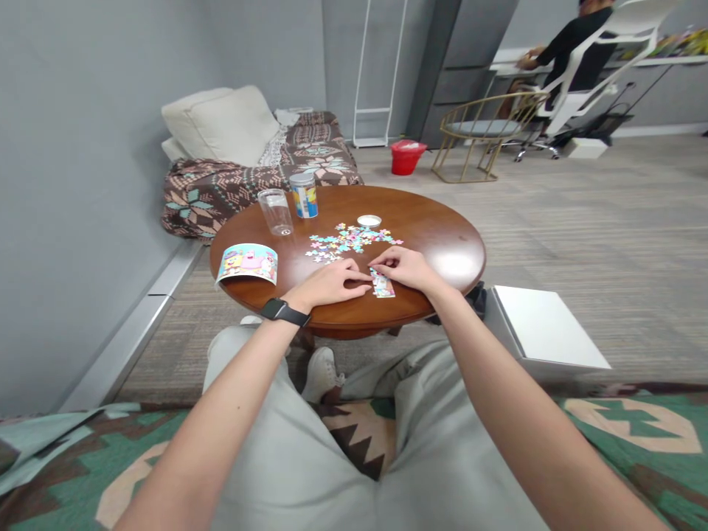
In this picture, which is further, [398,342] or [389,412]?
[398,342]

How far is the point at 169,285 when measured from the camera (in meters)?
1.003

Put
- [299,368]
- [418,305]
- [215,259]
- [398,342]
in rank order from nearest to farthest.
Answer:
[418,305]
[215,259]
[299,368]
[398,342]

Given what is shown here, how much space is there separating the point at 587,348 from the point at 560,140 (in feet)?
11.090

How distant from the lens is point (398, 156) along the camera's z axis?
2.099m

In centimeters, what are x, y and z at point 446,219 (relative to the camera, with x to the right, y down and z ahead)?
(21.1, -14.2, 57.5)

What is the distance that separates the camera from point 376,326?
0.364 metres

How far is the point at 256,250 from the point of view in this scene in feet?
1.330

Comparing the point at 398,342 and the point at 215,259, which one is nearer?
the point at 215,259

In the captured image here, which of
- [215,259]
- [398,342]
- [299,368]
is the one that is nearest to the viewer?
[215,259]

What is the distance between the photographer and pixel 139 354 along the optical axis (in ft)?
2.545

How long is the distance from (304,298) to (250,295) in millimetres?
116

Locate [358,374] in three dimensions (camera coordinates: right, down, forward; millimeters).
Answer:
(7, 360, 574)

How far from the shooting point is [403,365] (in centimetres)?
49.6

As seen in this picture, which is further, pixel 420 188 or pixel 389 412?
pixel 420 188

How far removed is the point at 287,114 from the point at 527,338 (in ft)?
9.974

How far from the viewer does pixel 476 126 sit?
1758 mm

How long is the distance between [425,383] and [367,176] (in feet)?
7.559

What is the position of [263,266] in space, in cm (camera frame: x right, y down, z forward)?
(-15.9, 0.2, 38.5)

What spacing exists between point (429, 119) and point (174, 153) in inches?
109.45

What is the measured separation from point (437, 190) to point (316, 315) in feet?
6.492

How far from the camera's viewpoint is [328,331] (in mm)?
671

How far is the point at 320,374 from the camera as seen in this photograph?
27.36 inches
